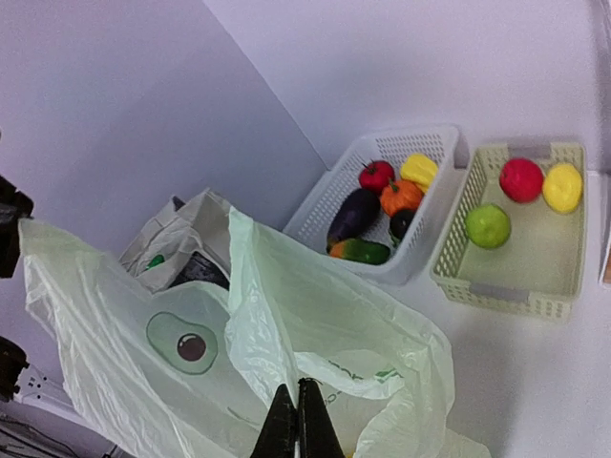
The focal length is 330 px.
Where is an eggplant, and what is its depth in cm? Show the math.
Location: (359, 210)
Edge pixels: (327, 242), (375, 194)
Apparent size = sqrt((375 - 327)^2 + (242 - 194)^2) = 68 px
Physical size ≈ 13.7 cm
Distance = focal length * physical size / apparent size = 330 * 13.7 / 68 = 66.5 cm
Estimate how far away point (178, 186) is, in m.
0.685
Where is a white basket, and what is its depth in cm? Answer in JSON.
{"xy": [435, 142], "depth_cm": 61.4}
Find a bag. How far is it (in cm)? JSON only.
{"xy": [192, 252], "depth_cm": 46.1}
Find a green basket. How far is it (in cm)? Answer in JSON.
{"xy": [531, 276], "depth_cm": 39.8}
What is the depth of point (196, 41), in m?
0.669
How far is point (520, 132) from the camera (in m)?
0.499
